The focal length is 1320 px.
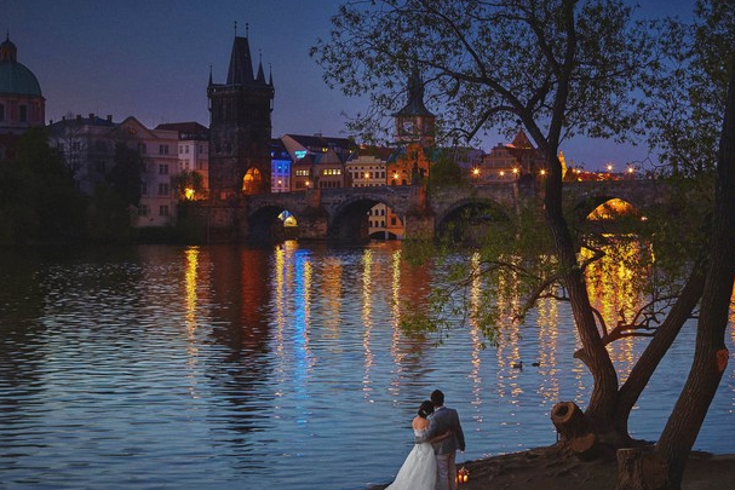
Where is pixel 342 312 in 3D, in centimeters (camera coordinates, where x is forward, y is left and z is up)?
(5486, 106, -283)

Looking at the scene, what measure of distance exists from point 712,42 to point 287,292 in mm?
49797

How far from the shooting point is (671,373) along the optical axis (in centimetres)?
3323

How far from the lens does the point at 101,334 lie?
1765 inches

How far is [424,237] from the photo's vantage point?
813 inches

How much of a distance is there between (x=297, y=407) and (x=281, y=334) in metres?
17.3

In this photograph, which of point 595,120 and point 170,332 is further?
point 170,332

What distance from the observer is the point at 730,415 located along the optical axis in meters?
26.5

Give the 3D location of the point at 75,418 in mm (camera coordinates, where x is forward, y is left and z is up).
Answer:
(26665, 5888, -3496)

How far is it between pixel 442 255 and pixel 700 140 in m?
4.23

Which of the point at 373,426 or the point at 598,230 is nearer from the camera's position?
the point at 598,230

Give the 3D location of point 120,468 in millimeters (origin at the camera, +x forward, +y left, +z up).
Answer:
(21553, 4034, -3660)

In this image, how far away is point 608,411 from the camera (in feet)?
62.2

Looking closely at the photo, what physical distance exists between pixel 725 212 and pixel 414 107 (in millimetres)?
6791

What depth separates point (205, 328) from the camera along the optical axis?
156ft

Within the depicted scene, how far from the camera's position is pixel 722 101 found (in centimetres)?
1929

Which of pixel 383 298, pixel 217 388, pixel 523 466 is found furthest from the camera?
pixel 383 298

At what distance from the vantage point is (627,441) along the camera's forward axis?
1882cm

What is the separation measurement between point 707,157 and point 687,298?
2349 mm

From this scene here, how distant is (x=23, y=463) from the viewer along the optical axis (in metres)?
21.9

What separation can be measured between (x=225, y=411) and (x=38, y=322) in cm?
2321

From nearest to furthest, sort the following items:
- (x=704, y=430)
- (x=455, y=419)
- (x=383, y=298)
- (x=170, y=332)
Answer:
(x=455, y=419)
(x=704, y=430)
(x=170, y=332)
(x=383, y=298)

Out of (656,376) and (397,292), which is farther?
(397,292)
